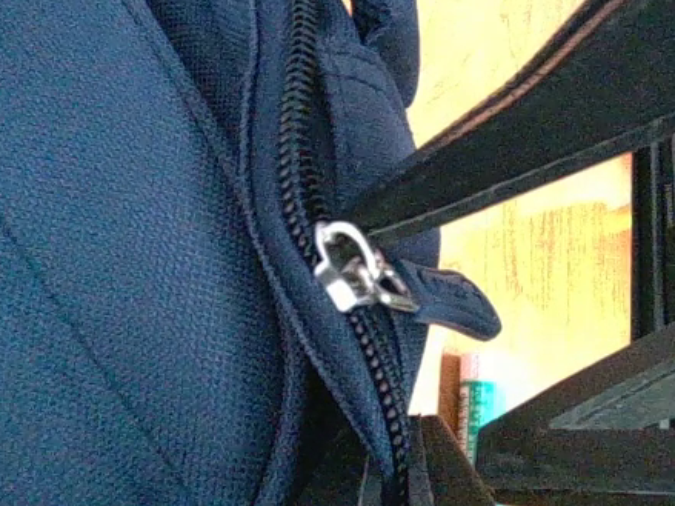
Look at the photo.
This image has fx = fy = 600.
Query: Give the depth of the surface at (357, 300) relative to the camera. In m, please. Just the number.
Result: 0.091
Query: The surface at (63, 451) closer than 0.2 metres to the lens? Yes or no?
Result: yes
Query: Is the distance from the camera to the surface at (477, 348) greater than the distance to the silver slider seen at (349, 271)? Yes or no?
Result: yes
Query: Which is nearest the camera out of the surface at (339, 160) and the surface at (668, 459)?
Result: surface at (668, 459)
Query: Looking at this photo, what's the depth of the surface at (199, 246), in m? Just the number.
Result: 0.100
